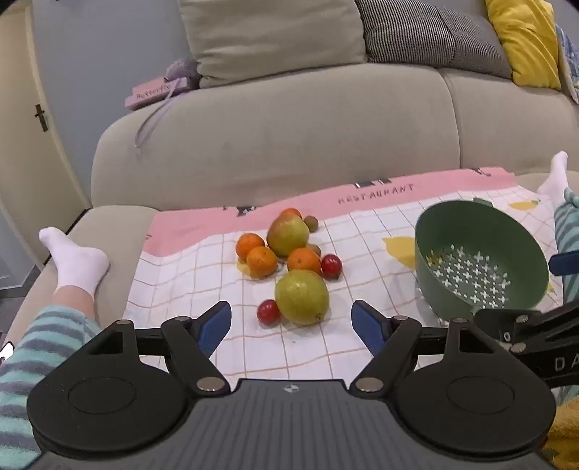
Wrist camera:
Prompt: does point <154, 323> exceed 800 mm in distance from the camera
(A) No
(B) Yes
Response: A

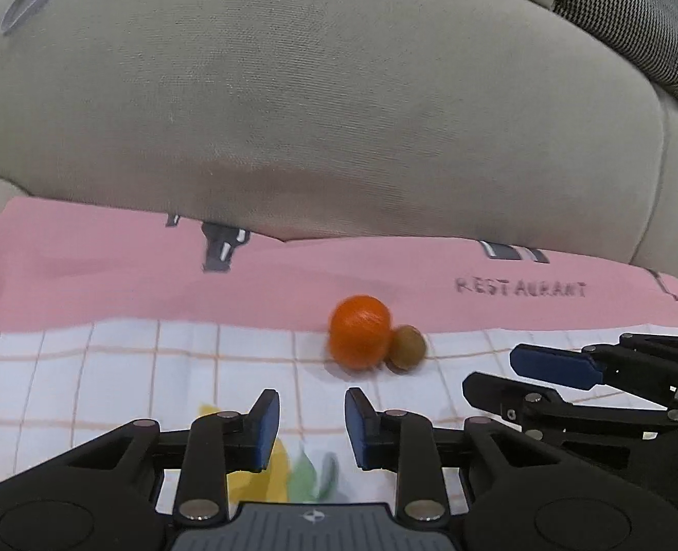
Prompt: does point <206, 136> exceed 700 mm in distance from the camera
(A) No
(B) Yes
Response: A

